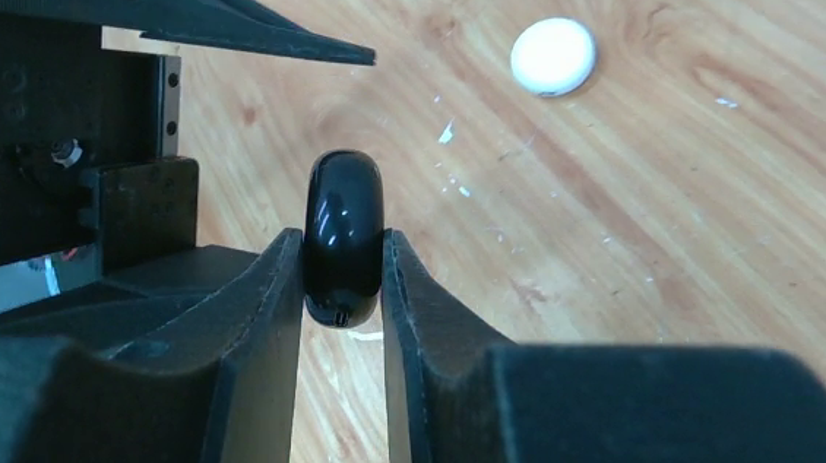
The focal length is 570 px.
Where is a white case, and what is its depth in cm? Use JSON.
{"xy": [554, 57], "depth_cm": 33.9}
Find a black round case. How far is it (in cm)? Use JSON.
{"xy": [345, 238], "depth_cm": 13.7}
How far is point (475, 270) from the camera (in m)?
0.339
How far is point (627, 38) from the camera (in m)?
0.342
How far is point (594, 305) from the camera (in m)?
0.303
